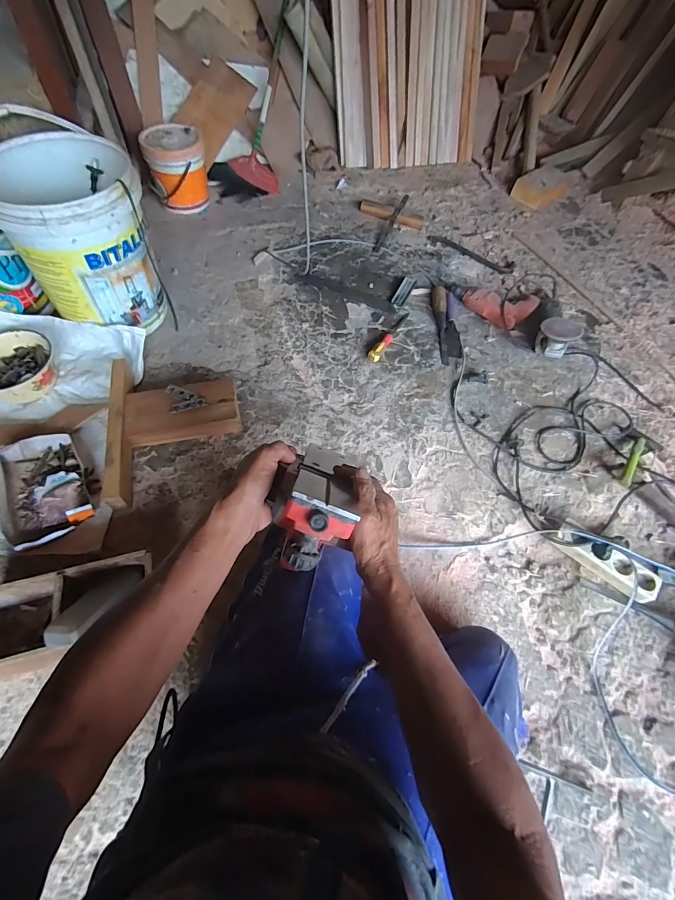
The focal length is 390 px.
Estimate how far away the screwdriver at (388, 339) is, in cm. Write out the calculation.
Edges: (405, 312), (372, 362)
Physical size across the view: about 16.8 cm
Size in pixels = sqrt((405 - 372)^2 + (362 - 312)^2) = 60 px
Depth = focal length * physical size / size in pixels = 390 * 16.8 / 60 = 109.2 cm
